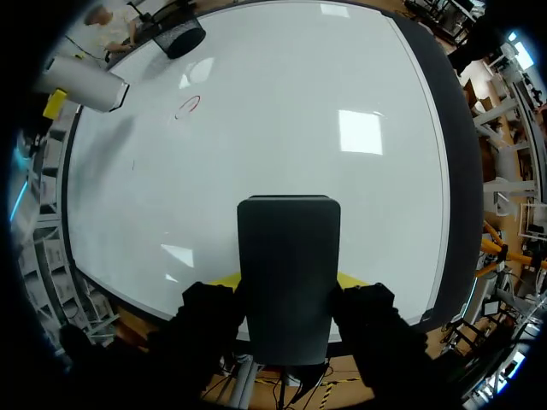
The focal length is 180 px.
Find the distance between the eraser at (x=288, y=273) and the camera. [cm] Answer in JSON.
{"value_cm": 8.3}
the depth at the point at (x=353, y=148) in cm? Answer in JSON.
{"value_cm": 17.6}
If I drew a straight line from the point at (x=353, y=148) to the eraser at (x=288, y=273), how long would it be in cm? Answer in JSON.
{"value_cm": 15.1}
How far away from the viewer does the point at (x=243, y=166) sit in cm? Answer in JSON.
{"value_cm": 18.4}
